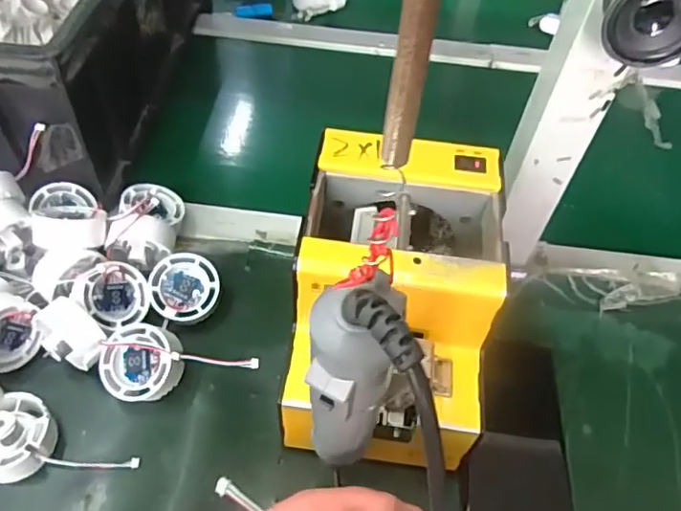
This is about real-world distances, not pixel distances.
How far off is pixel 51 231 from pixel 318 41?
426mm

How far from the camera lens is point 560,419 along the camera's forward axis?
0.432 meters

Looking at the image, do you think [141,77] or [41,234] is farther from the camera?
[141,77]

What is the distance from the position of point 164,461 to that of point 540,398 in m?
0.276

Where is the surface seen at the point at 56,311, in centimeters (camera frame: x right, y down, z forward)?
(-20.6, 4.1, 42.0)

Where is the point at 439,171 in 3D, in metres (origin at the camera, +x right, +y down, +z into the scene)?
(0.065, -0.055, 0.382)

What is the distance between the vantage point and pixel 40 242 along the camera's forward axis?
1.493ft

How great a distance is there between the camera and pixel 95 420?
41.6cm

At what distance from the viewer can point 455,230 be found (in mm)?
415

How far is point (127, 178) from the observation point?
56.2 cm

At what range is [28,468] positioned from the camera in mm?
385

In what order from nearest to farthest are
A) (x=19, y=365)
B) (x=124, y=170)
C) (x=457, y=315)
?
(x=457, y=315) < (x=19, y=365) < (x=124, y=170)

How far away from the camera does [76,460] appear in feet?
1.311

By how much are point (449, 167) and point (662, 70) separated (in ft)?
1.729

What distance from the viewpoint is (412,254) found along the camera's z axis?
34.1 centimetres

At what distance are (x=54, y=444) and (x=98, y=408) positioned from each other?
3.6 centimetres

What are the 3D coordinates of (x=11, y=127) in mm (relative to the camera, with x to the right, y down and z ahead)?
(-266, -103, 466)

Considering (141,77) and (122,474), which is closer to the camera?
(122,474)

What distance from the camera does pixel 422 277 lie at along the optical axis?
0.331 metres

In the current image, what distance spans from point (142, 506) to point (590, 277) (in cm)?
39.9

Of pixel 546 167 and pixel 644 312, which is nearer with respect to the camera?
pixel 546 167

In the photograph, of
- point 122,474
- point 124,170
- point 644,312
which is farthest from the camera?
point 124,170

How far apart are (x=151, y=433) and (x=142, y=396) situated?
1.04 inches
